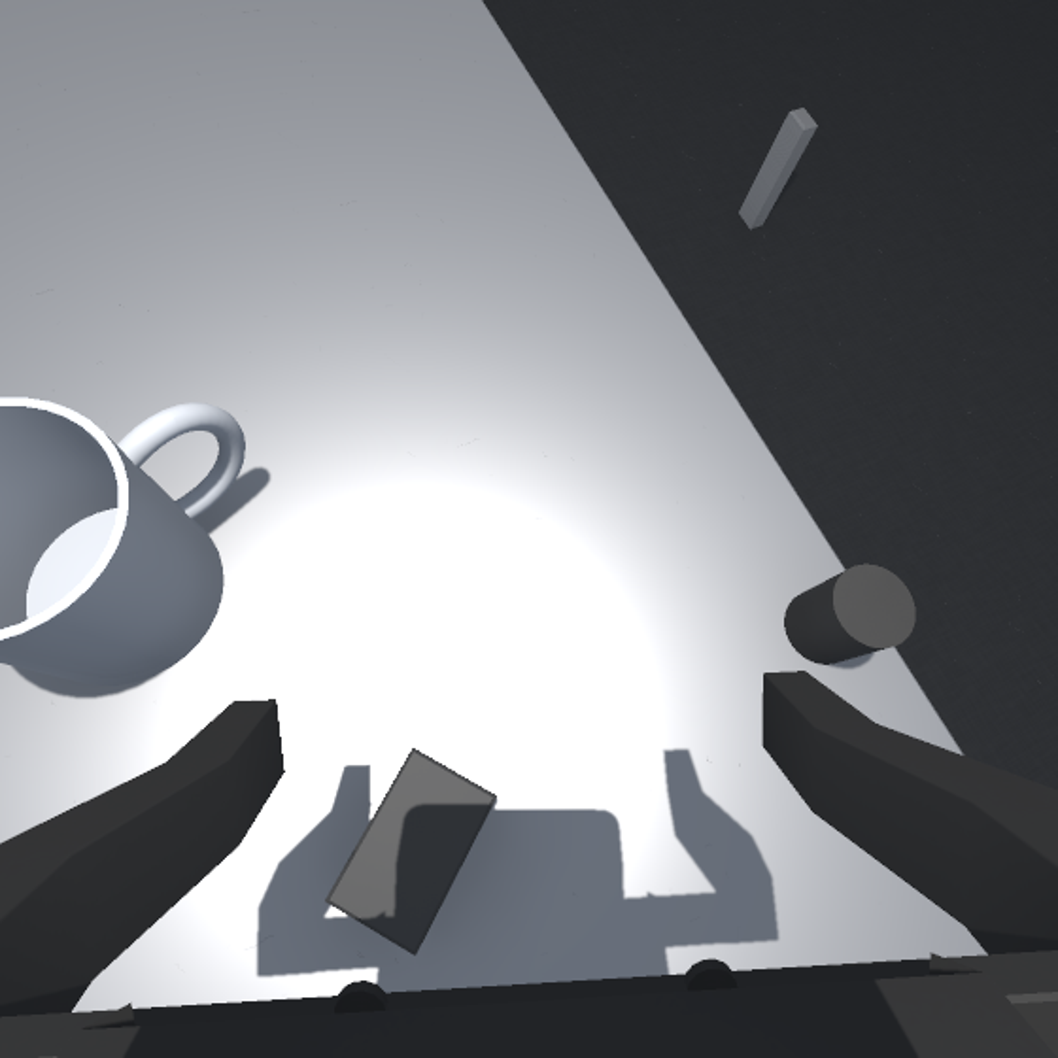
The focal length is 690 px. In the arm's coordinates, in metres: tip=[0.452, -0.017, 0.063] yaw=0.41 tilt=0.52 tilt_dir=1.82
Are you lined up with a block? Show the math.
Block: pixel (412, 851)
Spot straight below the gripper: (491, 746)
Error right in the image ≈ -0.030 m
Error up in the image ≈ -0.035 m
Image right, in the arm's axes = (cos(yaw), sin(yaw)) = (cos(0.41), sin(0.41)) = (0.917, 0.399)
Image up, in the arm's axes = (-sin(yaw), cos(yaw)) = (-0.399, 0.917)
Move = error right × image right + error up × image up = -0.030 × (0.917, 0.399) + (-0.035) × (-0.399, 0.917) = (-0.014, -0.044) m
Target = tip + move = (0.452, -0.017) + (-0.014, -0.044) = (0.438, -0.061) m
Distance to move = √((-0.014)² + (-0.044)²) = 0.046 m
Lined up (within 0.02 m)? 0.046 ≥ 0.02, so no
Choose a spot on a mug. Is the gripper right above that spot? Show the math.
Mug: pixel (70, 526)
Spot straight below the gripper: (491, 746)
Error right in the image ≈ -0.175 m
Error up in the image ≈ 0.097 m
Image right, in the arm's axes = (cos(yaw), sin(yaw)) = (cos(0.41), sin(0.41)) = (0.917, 0.399)
Image up, in the arm's axes = (-sin(yaw), cos(yaw)) = (-0.399, 0.917)
Move = error right × image right + error up × image up = -0.175 × (0.917, 0.399) + 0.097 × (-0.399, 0.917) = (-0.199, 0.019) m
Target = tip + move = (0.452, -0.017) + (-0.199, 0.019) = (0.253, 0.002) m
Distance to move = √((-0.199)² + 0.019²) = 0.200 m
Lined up (within 0.02 m)? 0.200 ≥ 0.02, so no
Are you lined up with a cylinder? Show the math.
Cylinder: pixel (851, 614)
Spot straight below the gripper: (491, 746)
Error right in the image ≈ 0.141 m
Error up in the image ≈ 0.041 m
Image right, in the arm's axes = (cos(yaw), sin(yaw)) = (cos(0.41), sin(0.41)) = (0.917, 0.399)
Image up, in the arm's axes = (-sin(yaw), cos(yaw)) = (-0.399, 0.917)
Move = error right × image right + error up × image up = 0.141 × (0.917, 0.399) + 0.041 × (-0.399, 0.917) = (0.113, 0.094) m
Target = tip + move = (0.452, -0.017) + (0.113, 0.094) = (0.565, 0.077) m
Distance to move = √(0.113² + 0.094²) = 0.147 m
Lined up (within 0.02 m)? 0.147 ≥ 0.02, so no
